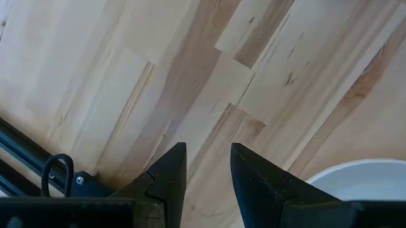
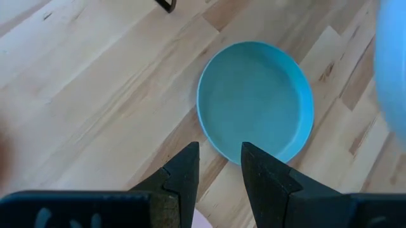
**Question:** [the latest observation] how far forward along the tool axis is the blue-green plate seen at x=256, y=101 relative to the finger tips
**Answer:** 21.0 cm

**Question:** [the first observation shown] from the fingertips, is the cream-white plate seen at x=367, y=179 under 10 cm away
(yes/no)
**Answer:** no

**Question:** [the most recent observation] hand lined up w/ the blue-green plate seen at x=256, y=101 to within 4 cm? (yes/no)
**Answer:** no

